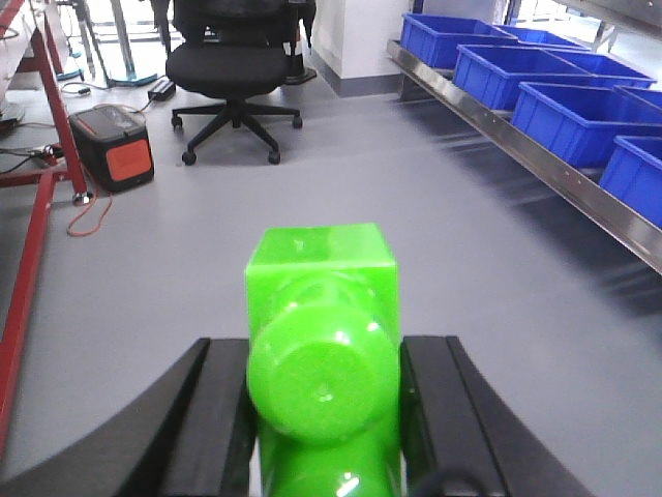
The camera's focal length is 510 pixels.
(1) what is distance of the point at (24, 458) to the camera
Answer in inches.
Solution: The depth is 46.3in.
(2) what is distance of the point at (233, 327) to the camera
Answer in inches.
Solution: The depth is 58.4in.
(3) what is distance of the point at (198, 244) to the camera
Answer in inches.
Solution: The depth is 69.5in.
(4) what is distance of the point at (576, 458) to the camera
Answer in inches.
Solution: The depth is 48.1in.
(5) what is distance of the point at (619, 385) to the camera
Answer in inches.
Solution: The depth is 54.4in.
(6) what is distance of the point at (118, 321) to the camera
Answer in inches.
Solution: The depth is 58.8in.
